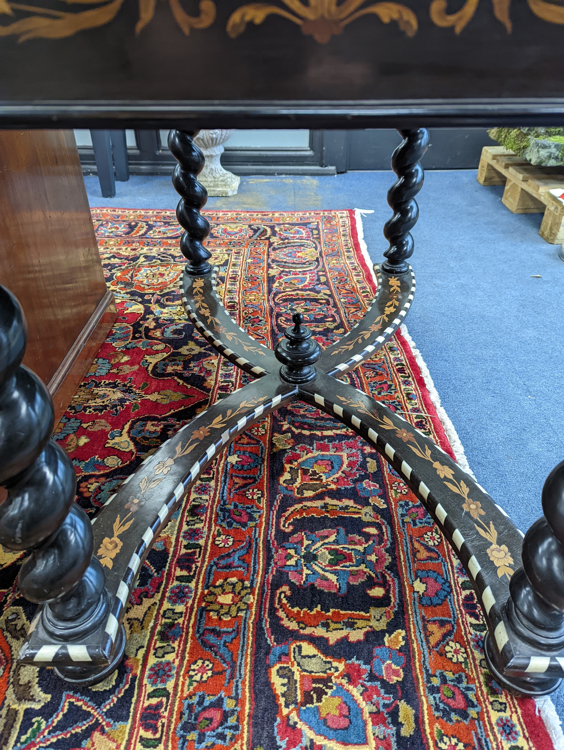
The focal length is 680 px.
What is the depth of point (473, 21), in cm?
81.2
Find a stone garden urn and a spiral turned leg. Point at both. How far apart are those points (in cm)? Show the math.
Stone garden urn: at (213, 163), depth ~ 338.7 cm
Spiral turned leg: at (189, 200), depth ~ 190.2 cm
Offset across the image ~ 56.5 cm
Depth offset = 338.7 - 190.2 = 148.5 cm
Distance = sqrt(offset across the image**2 + depth offset**2) = sqrt(56.5**2 + 148.5**2) = 158.9 cm
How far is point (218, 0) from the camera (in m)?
0.813
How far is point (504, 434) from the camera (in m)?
1.759
